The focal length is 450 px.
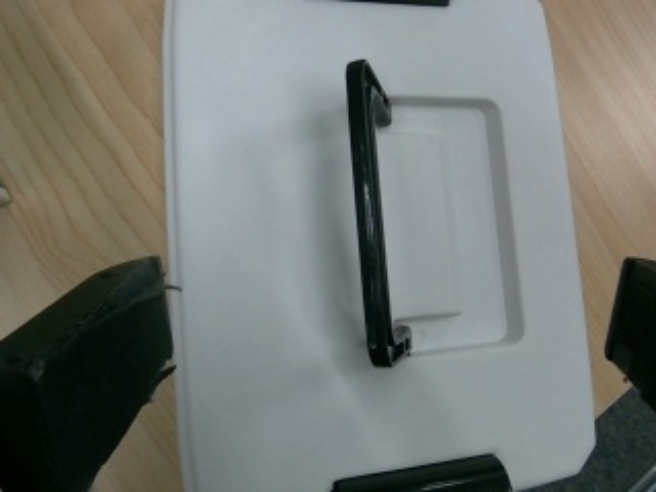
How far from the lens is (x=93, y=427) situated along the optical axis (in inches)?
2.64

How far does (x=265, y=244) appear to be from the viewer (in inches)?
6.91

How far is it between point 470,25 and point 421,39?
1.03 inches

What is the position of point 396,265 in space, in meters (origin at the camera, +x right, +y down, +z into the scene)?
(0.029, 0.008, 0.184)

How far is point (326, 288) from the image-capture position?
0.578 ft

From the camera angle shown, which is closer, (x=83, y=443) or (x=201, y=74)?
(x=83, y=443)

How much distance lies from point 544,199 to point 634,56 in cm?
12.8

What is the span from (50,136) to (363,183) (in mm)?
140

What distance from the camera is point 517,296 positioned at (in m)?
0.19

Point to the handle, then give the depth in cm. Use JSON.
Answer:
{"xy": [372, 216], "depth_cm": 14.6}

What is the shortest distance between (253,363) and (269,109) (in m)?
0.10

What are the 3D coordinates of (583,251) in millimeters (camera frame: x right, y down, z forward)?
(136, 3, 229)

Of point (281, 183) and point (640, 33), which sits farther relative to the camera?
point (640, 33)

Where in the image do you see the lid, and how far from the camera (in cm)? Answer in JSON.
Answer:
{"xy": [267, 206], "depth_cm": 17.7}

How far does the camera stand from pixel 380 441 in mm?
172

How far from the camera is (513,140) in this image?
19.9cm

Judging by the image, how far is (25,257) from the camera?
0.613ft

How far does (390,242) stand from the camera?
18.4 centimetres

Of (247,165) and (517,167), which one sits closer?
(247,165)
